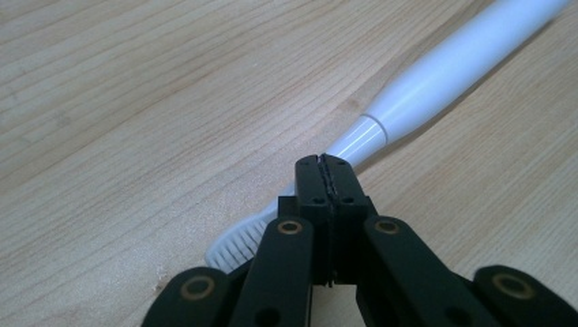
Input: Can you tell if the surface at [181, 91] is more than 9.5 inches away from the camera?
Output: No
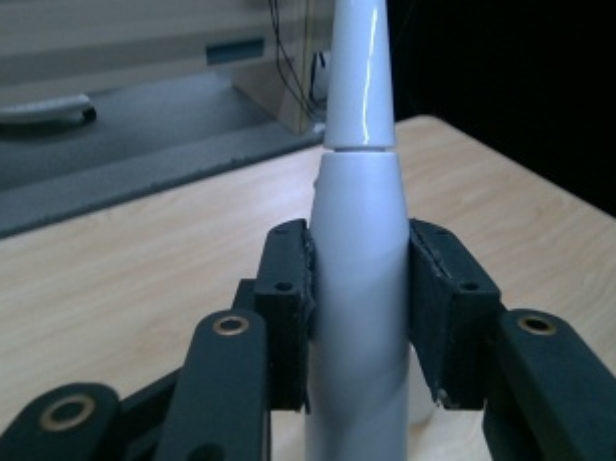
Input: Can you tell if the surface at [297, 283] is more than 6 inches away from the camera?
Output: No
